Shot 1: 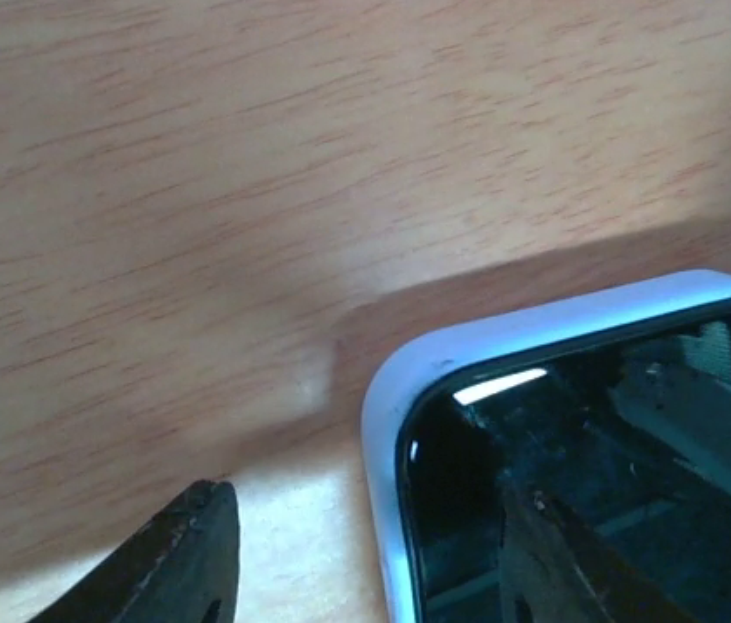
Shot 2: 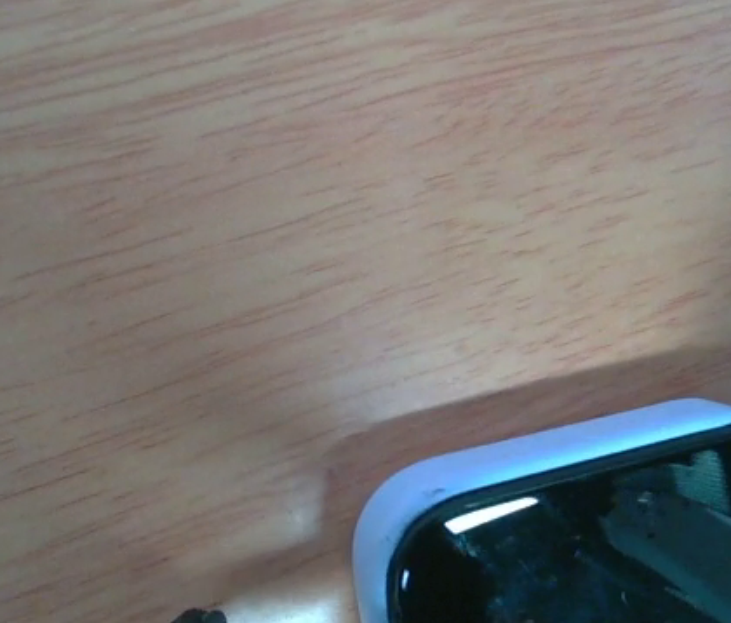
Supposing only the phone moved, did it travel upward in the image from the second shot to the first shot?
yes
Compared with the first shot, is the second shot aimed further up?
yes
